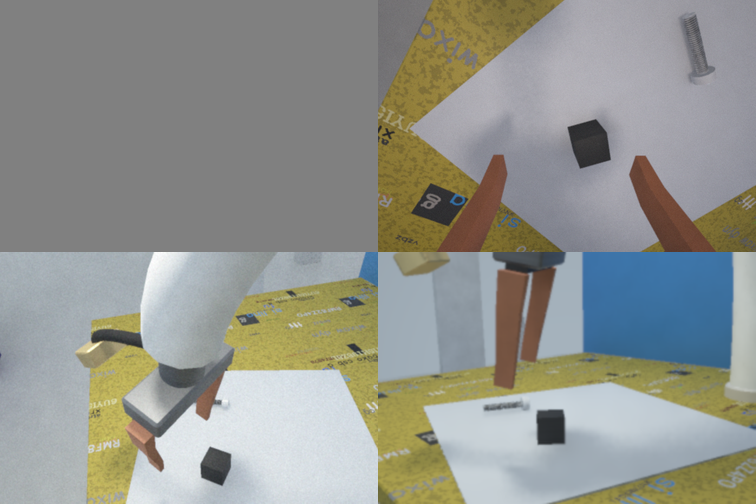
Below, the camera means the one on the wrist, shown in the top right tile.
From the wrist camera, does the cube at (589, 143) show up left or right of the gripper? Right
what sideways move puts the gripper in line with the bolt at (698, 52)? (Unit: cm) 14 centimetres to the right
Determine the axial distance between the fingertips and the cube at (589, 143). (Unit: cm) About 6 centimetres
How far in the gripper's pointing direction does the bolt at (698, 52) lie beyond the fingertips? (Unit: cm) About 12 centimetres
